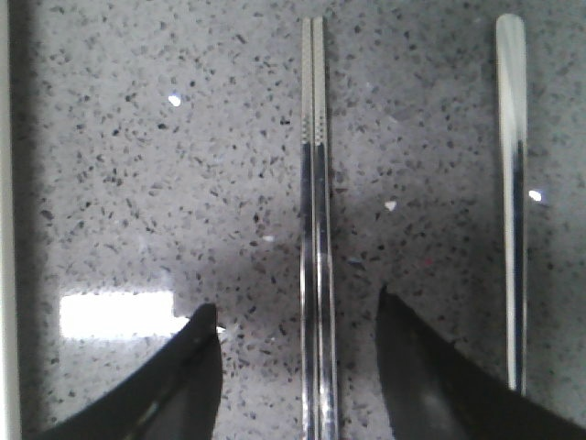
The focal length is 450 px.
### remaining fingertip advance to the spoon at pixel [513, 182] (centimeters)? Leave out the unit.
4.0

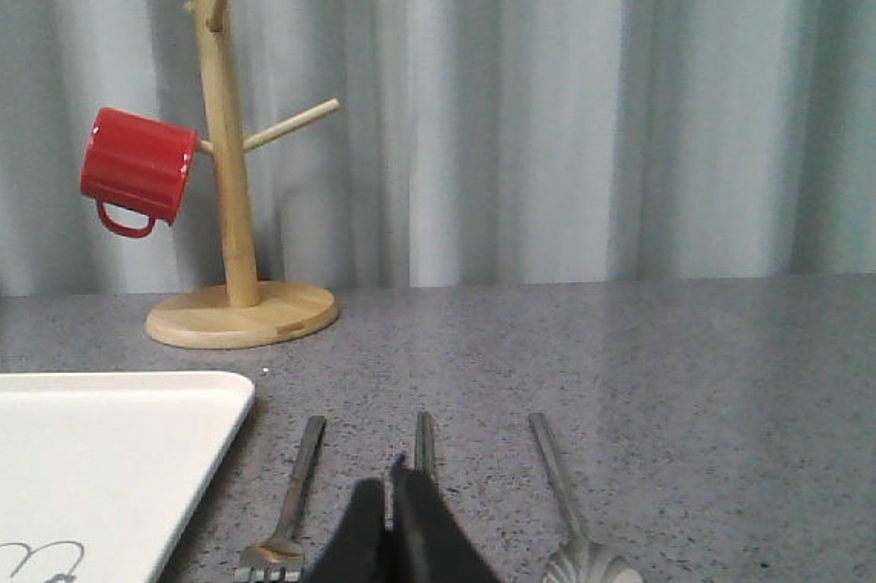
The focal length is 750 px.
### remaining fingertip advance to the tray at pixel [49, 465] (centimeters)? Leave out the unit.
23.2

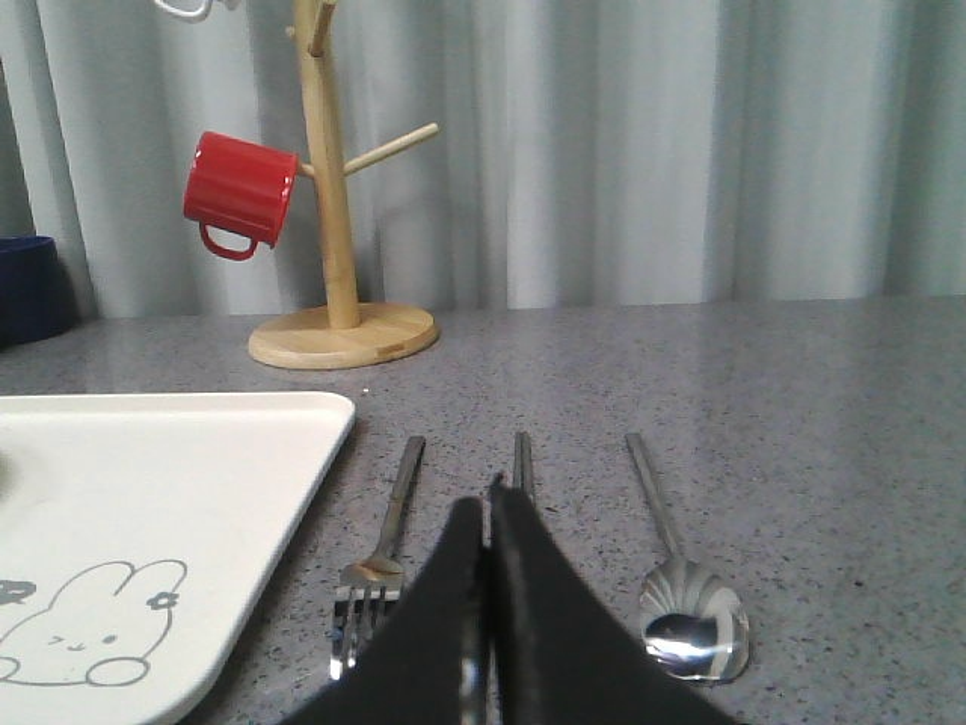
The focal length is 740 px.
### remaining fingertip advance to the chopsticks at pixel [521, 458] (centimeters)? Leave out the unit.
24.9

